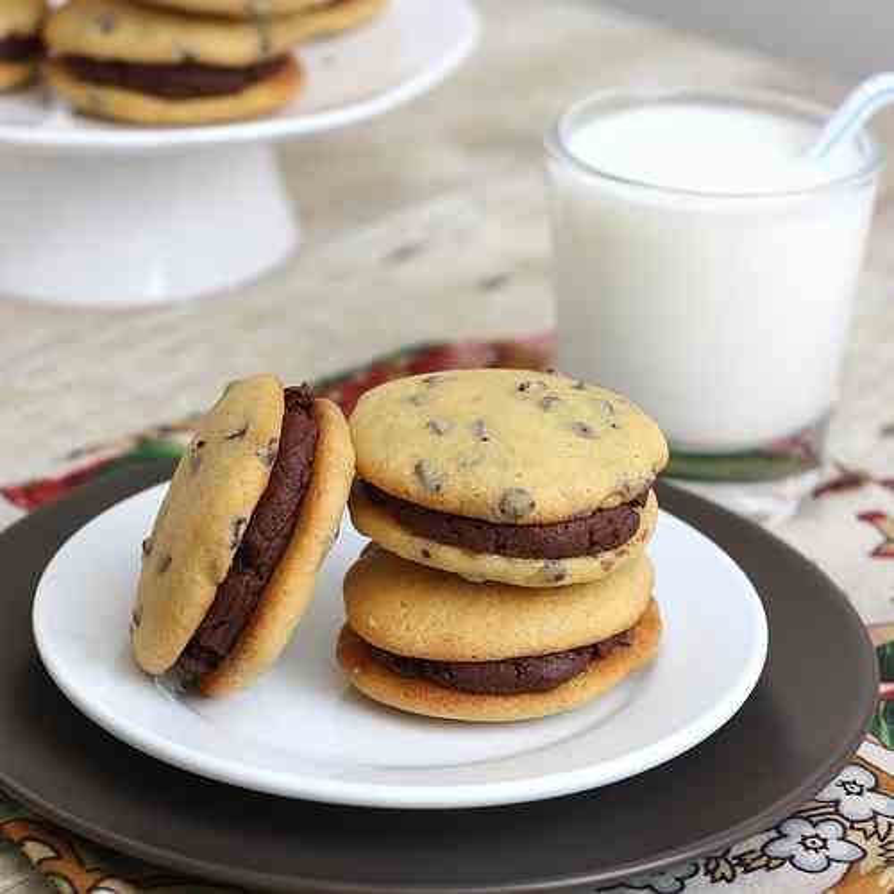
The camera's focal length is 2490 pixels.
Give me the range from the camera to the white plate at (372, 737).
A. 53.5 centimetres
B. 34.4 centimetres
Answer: A
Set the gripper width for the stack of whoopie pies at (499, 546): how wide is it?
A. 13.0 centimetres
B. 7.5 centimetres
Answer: B
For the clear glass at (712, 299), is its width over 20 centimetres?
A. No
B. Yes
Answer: A
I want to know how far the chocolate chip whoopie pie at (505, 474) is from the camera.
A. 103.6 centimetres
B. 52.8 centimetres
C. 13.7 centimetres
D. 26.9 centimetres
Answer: B
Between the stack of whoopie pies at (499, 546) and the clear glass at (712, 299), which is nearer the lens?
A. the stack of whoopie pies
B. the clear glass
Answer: A
